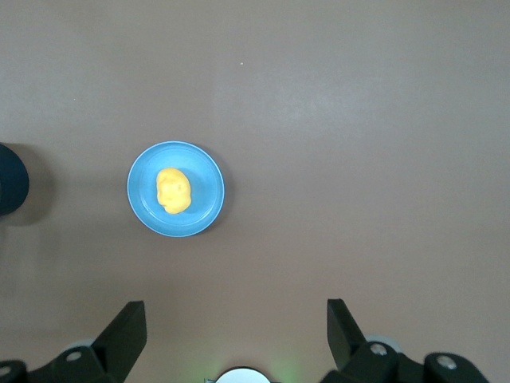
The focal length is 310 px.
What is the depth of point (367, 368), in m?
0.094
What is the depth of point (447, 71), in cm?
60.2
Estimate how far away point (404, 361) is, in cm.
10.4
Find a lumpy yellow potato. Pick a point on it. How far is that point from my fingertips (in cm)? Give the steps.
Where the fingertips would meet: pixel (236, 305), depth: about 16.4 cm
Lumpy yellow potato: pixel (174, 187), depth: about 59.1 cm
Ahead = object depth - fingertip depth = 59.1 - 16.4 = 42.7 cm
Right of the fingertips: about -14.8 cm
Down from the fingertips: about -6.9 cm
Total distance = sqrt(ahead^2 + right^2 + down^2) = sqrt(42.7^2 + (-14.8)^2 + (-6.9)^2) = 45.7 cm
